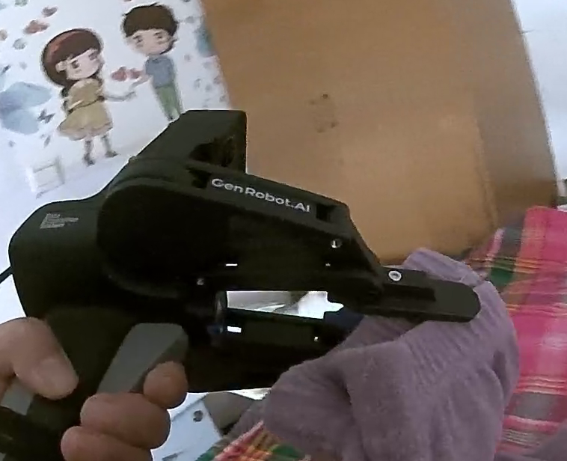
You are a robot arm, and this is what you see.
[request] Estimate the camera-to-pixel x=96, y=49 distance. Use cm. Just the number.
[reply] 130
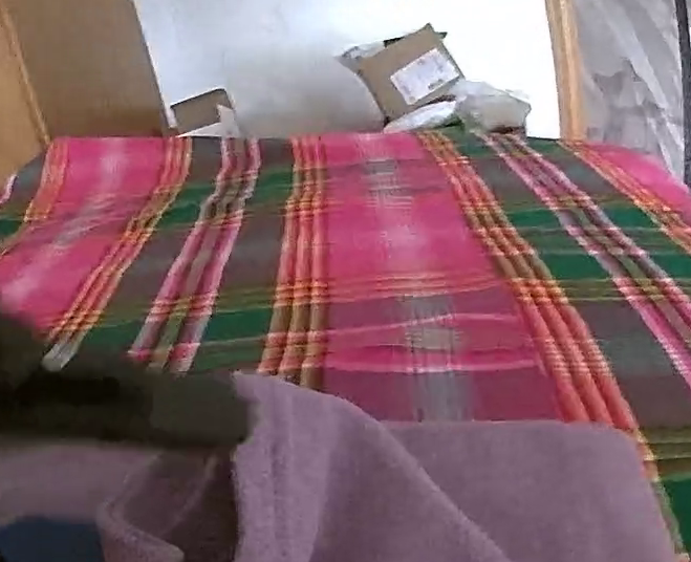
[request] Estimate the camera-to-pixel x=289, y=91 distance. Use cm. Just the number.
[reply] 153
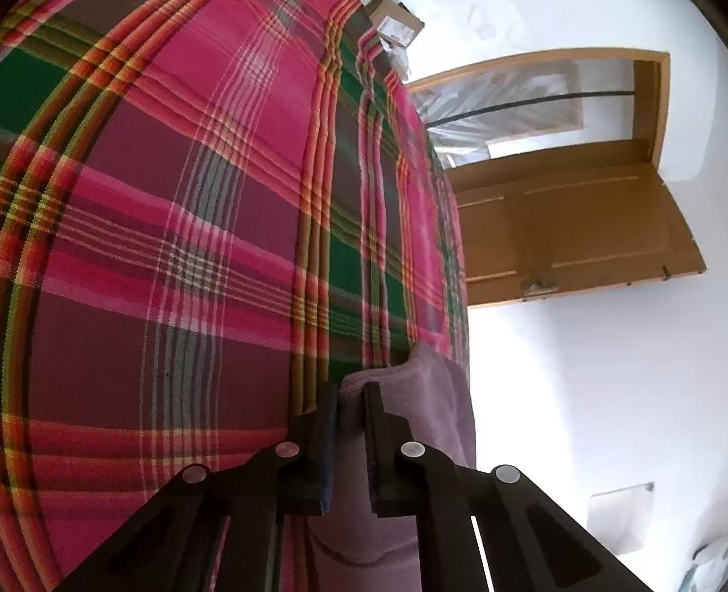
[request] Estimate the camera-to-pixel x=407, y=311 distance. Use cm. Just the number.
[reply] 27
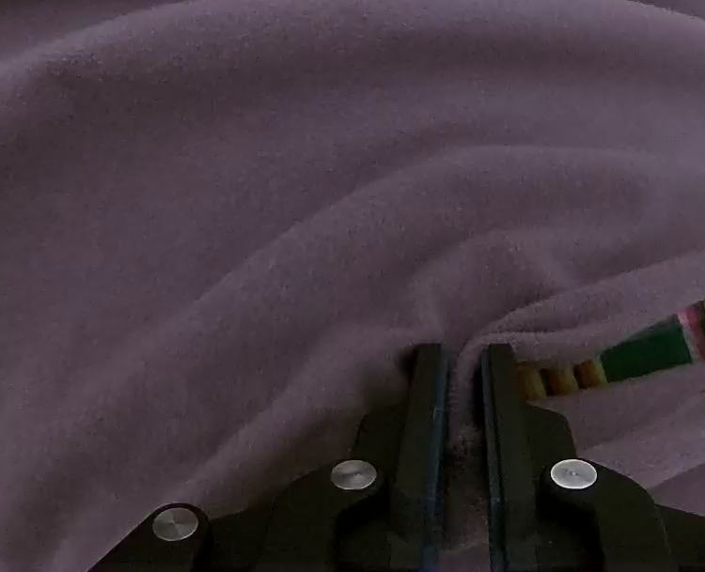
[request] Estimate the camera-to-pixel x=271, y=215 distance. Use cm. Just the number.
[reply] 13
